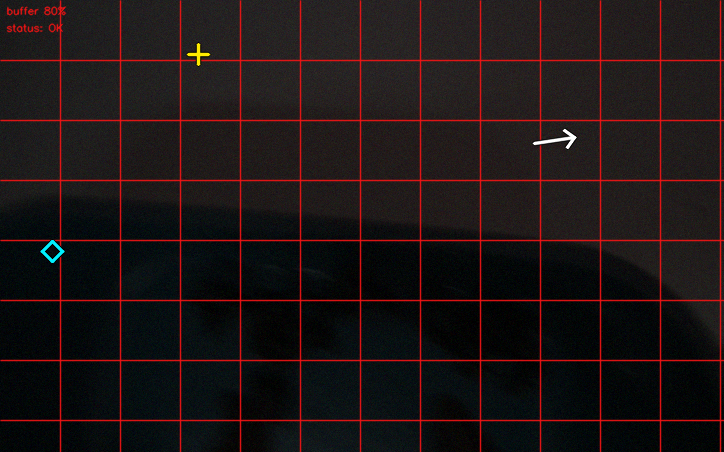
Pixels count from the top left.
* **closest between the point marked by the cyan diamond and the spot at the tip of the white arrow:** The point marked by the cyan diamond.
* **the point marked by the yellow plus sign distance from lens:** 172 millimeters.
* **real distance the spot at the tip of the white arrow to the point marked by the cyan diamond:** 238 millimeters.
